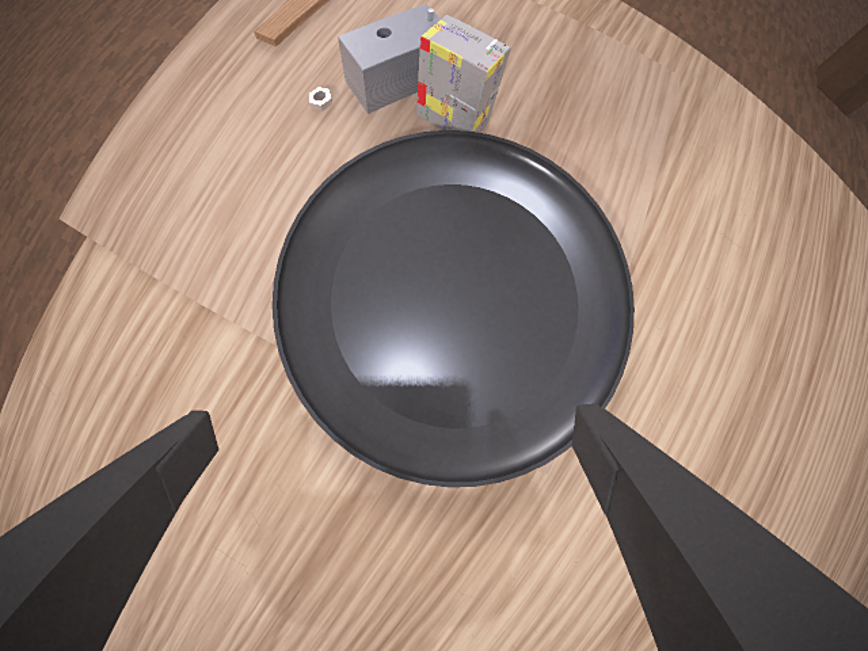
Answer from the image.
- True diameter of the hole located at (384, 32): 0.4 inches
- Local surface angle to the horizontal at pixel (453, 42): 1°
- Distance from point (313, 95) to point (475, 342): 8.7 inches
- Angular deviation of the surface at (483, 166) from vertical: 69°
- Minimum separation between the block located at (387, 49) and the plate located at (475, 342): 1.6 inches
